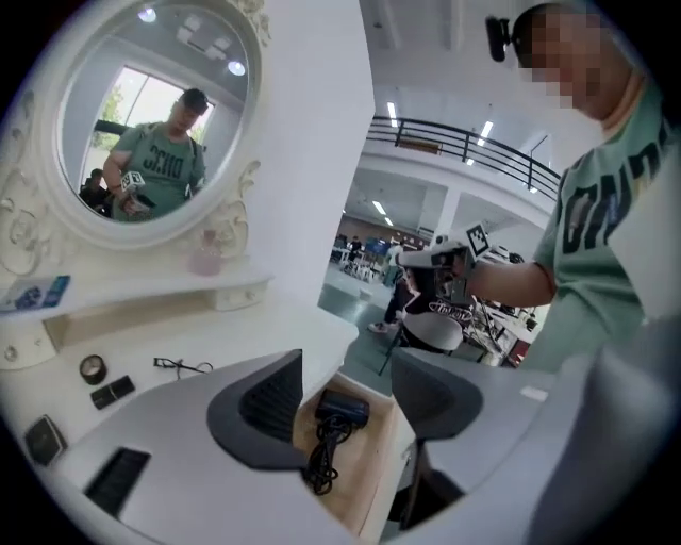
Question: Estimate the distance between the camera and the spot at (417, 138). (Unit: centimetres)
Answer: 228

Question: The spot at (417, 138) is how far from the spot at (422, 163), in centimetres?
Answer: 60

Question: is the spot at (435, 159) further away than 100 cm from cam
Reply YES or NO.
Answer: YES

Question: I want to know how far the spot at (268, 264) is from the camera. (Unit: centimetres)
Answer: 65

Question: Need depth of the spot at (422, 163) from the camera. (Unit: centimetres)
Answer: 225

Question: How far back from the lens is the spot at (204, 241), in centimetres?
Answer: 33

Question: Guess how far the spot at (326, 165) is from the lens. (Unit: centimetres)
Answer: 75

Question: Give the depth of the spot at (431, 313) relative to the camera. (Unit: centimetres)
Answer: 98

